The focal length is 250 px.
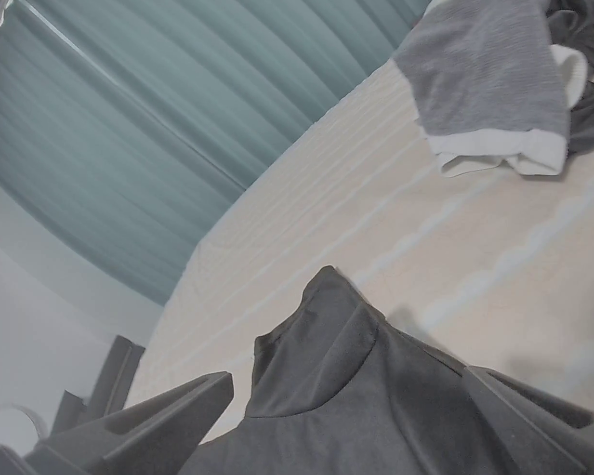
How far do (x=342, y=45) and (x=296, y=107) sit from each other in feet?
1.365

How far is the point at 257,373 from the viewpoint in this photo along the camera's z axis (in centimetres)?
23.7

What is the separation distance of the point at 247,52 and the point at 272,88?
0.238 metres

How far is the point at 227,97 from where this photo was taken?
4.297 ft

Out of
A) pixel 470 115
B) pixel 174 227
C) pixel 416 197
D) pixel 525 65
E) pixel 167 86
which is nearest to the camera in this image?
pixel 525 65

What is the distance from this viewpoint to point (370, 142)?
0.415 metres

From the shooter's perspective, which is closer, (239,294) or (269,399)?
(269,399)

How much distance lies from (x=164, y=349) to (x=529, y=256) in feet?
2.790

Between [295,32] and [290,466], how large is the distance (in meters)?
1.542

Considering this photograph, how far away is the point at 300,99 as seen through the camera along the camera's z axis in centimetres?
130.5

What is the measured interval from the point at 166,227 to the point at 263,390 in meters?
1.965

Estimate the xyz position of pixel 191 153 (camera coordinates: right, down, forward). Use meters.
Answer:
(-0.675, -0.526, 1.520)

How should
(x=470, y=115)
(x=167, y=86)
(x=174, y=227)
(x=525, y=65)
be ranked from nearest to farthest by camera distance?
(x=525, y=65) < (x=470, y=115) < (x=167, y=86) < (x=174, y=227)

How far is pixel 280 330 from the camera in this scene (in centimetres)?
26.3

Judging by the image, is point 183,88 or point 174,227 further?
point 174,227

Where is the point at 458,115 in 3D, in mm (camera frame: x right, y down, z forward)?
(152, -122, 198)

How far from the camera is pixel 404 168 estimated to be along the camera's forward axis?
283mm

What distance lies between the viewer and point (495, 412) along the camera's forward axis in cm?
5.2

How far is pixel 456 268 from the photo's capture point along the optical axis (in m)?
0.155

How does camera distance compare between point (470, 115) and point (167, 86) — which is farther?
point (167, 86)

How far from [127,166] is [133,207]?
33.7 cm

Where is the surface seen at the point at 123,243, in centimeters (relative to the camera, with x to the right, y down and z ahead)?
(-152.4, 3.7, 200.3)

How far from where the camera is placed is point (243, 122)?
1.395m
